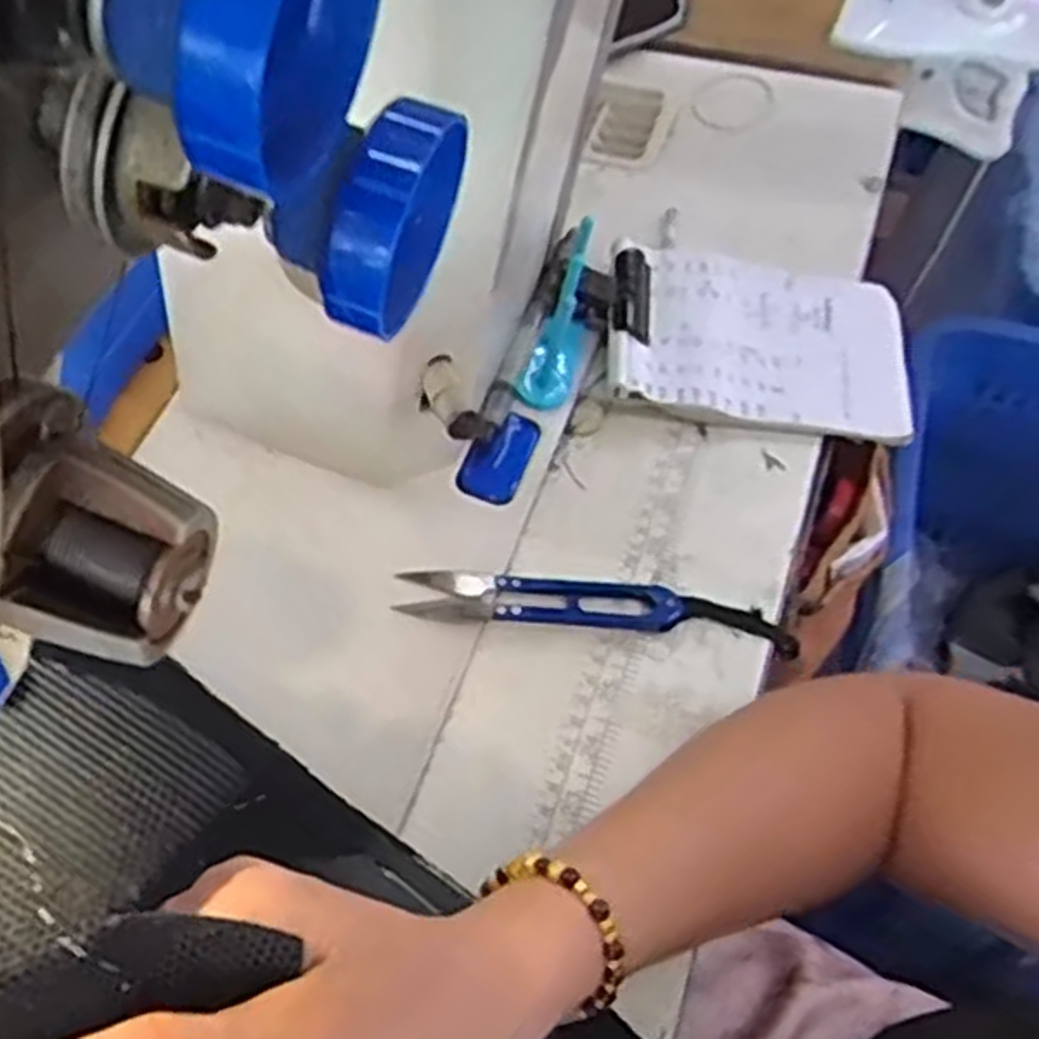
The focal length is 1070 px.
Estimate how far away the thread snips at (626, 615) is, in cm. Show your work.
Opposite edges: (396, 578), (783, 629)
Real size: about 16.7 cm
Size in the image = sqrt((783 - 396)^2 + (629 - 578)^2) = 390 px
Distance = focal length * real size / size in the image = 1070 * 16.7 / 390 = 45.8 cm
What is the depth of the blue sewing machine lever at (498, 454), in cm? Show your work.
Opposite edges: (515, 412), (477, 500)
Real size: about 4.6 cm
Size in the image = sqrt((515 - 477)^2 + (500 - 412)^2) = 96 px
Distance = focal length * real size / size in the image = 1070 * 4.6 / 96 = 51.3 cm
